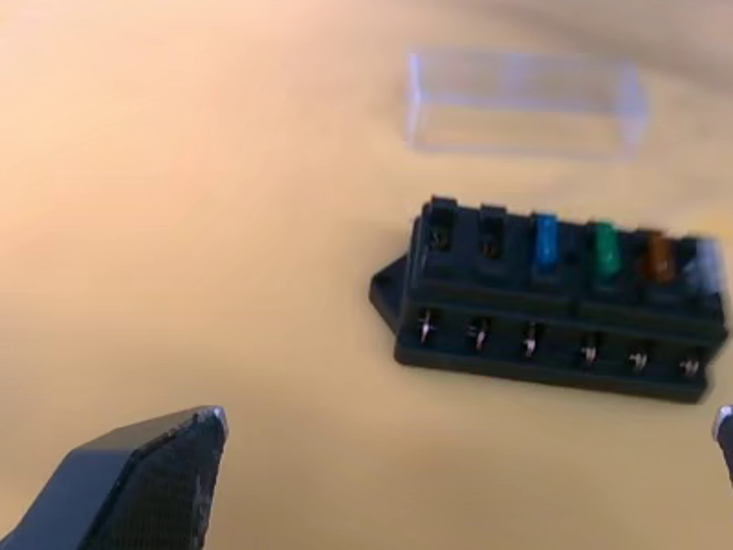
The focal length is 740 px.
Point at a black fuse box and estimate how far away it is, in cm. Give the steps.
Pixel: (536, 297)
Edge pixels: (376, 274), (726, 324)
Span in pixels = √((726 - 376)² + (324 - 274)²) = 354 px
Real span ≈ 10.3 cm
Depth = focal length · real span / span in pixels = 740 · 10.3 / 354 = 21.5 cm
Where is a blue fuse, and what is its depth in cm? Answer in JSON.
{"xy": [547, 224], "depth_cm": 21.0}
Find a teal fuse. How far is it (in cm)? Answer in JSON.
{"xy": [609, 261], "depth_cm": 20.4}
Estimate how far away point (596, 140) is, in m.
0.30
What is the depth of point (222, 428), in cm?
10.4
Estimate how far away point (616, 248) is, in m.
0.21
